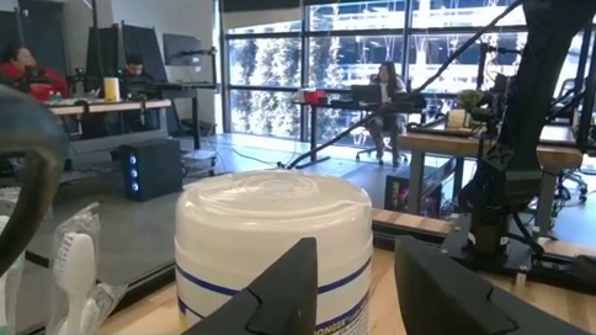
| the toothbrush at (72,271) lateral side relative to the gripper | left |
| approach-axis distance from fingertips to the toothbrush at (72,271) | 7 centimetres |
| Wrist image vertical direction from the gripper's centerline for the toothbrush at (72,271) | down |
